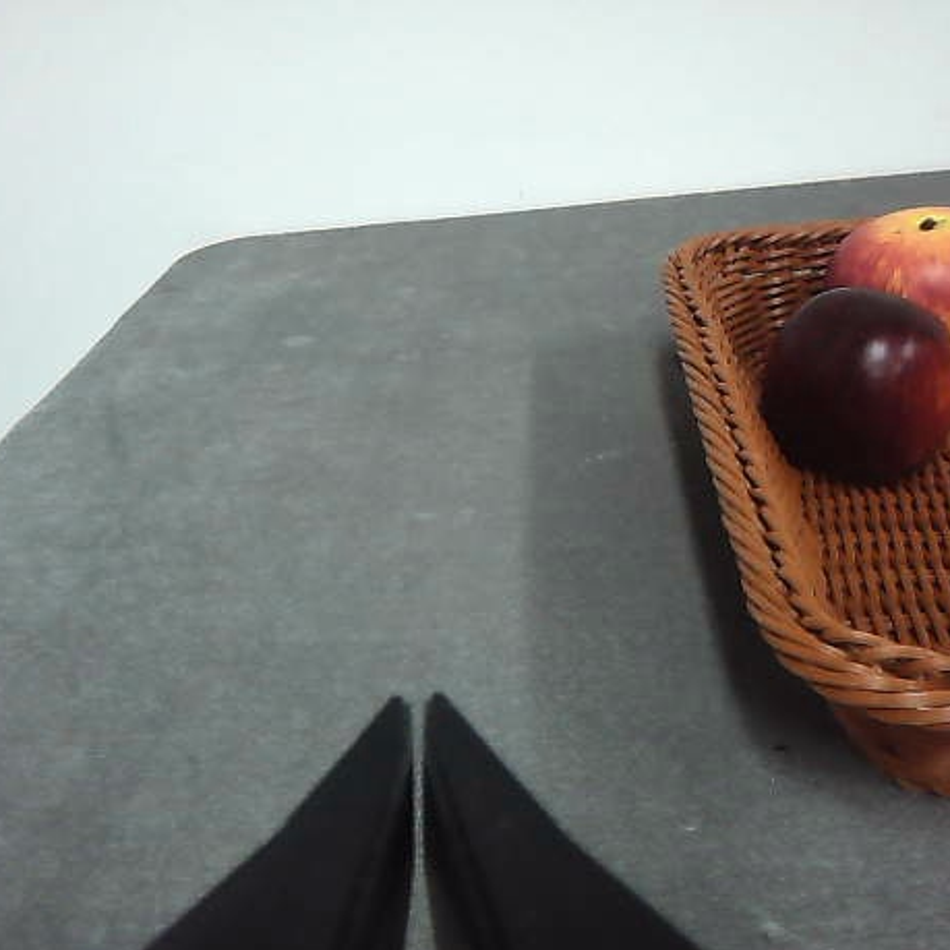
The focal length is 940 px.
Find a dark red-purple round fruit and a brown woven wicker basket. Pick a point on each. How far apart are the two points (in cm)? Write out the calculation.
Dark red-purple round fruit: pixel (862, 388), depth ≈ 31.4 cm
Brown woven wicker basket: pixel (911, 595), depth ≈ 29.0 cm
Gap in the image plane ≈ 6.7 cm
Depth gap = 31.4 - 29.0 = 2.4 cm
Straight-line distance = sqrt(gap in the image plane^2 + depth gap^2) = sqrt(6.7^2 + 2.4^2) = 7.1 cm
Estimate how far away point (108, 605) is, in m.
0.357
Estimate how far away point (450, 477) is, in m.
0.403
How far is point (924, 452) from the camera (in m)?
0.325
